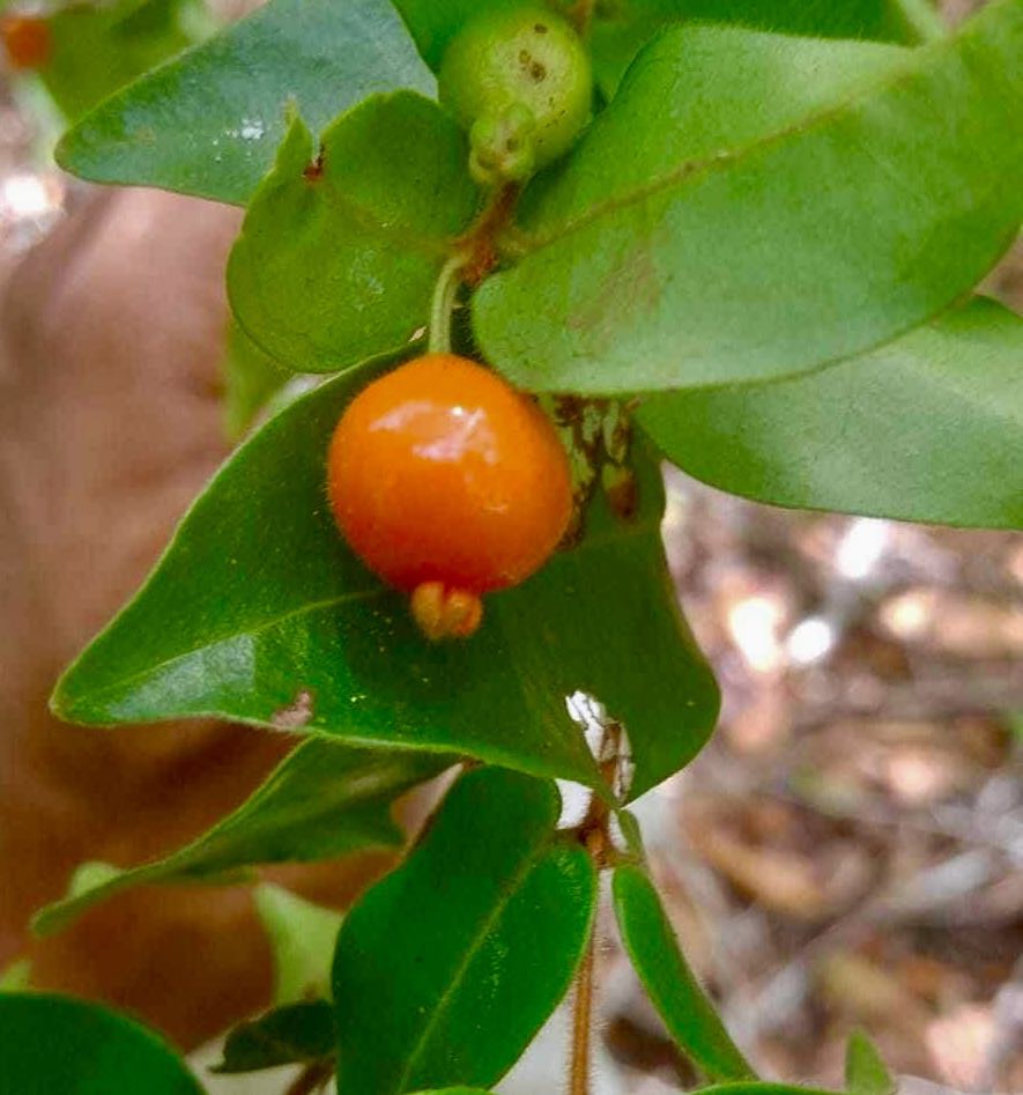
depth from camera for the ripe orange fruit located at 449,486
Use meters. I'd say 0.119 meters.
How far away from the viewer does the point at 499,661 sit, in meters? Maybe 0.133 meters.
What's the distance to the green leaf located at 363,643 from the camera position, in meters? 0.129 meters.
How far is the point at 583,881 from where the picture was taken, in meters? Somewhere near 0.137 meters.
Let me know the depth of the point at 495,619. Use meters. Roughly 0.136 meters from the viewpoint.
Give me the depth of the point at 437,23. Use meters. 0.131 meters or so.
If you measured straight from the ripe orange fruit located at 449,486 to the green leaf located at 363,643 with a ruler, what would you get, in meters? About 0.014 meters.
